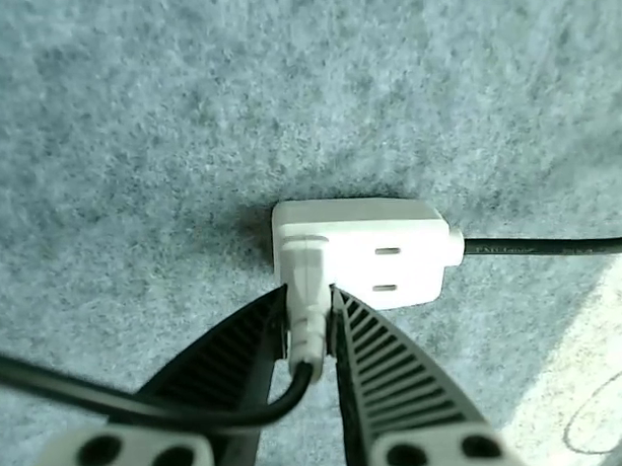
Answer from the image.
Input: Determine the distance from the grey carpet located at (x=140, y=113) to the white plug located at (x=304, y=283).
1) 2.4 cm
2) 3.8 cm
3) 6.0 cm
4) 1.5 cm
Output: 3)
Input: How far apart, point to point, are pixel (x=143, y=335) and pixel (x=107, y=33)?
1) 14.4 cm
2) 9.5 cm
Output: 2)
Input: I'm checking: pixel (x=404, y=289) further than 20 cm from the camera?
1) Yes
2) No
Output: 2)
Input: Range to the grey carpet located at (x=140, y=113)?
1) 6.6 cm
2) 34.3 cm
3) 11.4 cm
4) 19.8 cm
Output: 3)
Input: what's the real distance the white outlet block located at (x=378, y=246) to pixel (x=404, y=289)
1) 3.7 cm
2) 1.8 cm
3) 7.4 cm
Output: 2)
